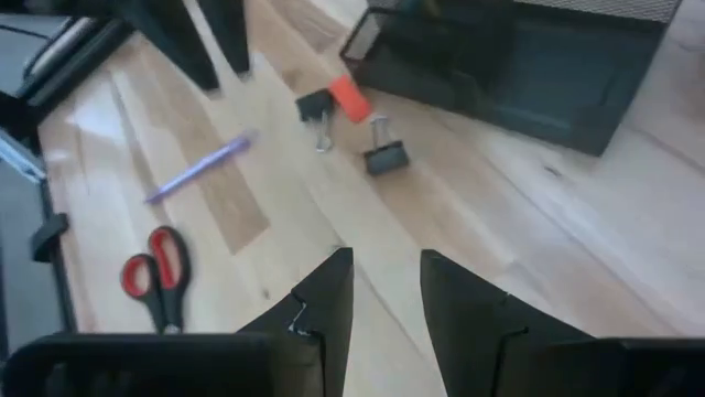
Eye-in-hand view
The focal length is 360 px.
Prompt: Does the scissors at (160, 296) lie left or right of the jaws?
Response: Left, judging by the image.

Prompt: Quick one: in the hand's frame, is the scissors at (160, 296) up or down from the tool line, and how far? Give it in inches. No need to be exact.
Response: The gripper should go 5in down.

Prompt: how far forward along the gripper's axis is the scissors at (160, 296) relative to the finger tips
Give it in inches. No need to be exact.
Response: Estimated 7in.

